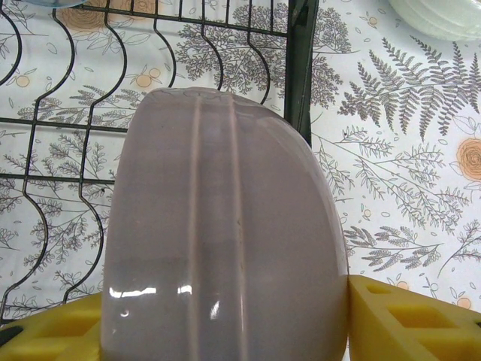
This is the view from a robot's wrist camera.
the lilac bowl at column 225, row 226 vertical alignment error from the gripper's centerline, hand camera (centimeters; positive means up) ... 3
